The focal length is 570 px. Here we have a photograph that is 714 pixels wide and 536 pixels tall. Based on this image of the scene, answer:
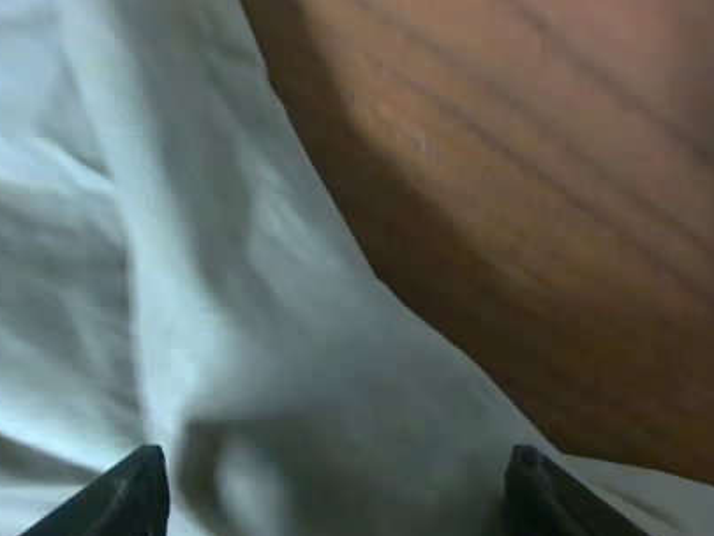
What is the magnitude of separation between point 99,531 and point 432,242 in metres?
0.10

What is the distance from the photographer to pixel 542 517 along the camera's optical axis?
7.9cm

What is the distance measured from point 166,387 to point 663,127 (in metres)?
0.14

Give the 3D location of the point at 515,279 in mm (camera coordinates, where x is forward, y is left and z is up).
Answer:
(148, -41, -3)

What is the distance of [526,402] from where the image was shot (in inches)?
5.70

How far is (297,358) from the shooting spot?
133 mm

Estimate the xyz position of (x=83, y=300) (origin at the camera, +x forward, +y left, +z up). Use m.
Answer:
(0.146, 0.071, -0.009)

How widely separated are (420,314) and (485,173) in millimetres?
41

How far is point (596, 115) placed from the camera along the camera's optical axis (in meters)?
0.15

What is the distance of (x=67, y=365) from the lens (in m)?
0.14

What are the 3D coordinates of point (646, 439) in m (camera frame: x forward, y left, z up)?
(0.143, -0.072, -0.043)

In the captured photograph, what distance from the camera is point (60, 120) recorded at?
0.15 metres

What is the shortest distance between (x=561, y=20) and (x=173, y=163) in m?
0.11

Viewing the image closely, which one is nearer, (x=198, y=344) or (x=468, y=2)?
(x=198, y=344)

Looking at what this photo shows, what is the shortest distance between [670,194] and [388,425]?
0.306ft

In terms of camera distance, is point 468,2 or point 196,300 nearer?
point 196,300

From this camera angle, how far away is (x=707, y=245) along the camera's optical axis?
14.8 cm

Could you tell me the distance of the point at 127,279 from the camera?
14.6 centimetres

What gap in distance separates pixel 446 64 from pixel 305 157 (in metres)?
0.05

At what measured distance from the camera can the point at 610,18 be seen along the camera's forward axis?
154 mm
